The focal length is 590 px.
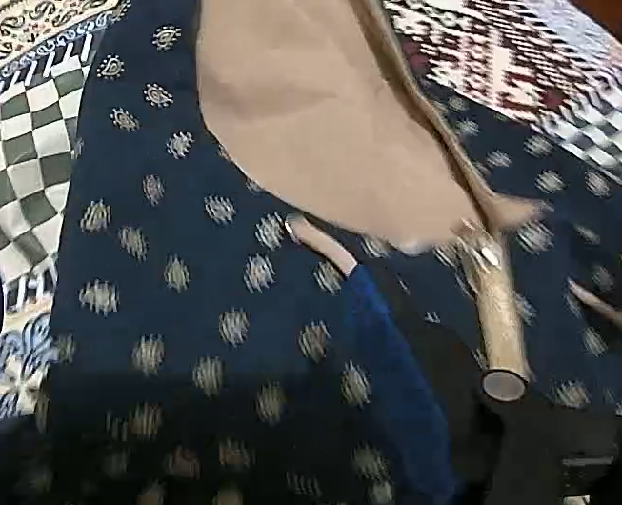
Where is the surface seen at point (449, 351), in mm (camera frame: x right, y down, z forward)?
(23, 16, 93)

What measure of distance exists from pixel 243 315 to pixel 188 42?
0.366 feet

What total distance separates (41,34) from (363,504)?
24.8cm

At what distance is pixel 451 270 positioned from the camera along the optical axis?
0.677 feet

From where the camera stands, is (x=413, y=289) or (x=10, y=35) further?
(x=10, y=35)

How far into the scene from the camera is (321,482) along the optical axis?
0.175m

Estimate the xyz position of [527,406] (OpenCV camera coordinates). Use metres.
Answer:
(0.033, 0.024, 0.081)

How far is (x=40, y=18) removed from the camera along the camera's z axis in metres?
0.250

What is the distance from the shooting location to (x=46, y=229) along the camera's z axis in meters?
0.221

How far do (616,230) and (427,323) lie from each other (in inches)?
7.43

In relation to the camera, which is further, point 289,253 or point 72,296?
point 289,253

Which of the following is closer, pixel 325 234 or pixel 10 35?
pixel 325 234

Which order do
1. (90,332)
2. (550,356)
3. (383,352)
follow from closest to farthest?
(383,352), (90,332), (550,356)

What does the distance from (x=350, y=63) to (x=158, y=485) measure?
18.9cm

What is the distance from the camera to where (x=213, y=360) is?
0.180 m

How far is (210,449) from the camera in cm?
17.0

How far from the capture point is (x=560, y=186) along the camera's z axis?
0.256 metres

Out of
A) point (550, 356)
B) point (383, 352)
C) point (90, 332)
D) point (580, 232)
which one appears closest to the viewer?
point (383, 352)

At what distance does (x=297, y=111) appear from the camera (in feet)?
0.766

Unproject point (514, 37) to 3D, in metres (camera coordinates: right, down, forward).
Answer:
(0.142, -0.133, 0.357)

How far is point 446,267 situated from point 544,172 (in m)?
0.092

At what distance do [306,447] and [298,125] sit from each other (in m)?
0.125

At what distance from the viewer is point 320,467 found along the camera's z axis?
0.576 feet
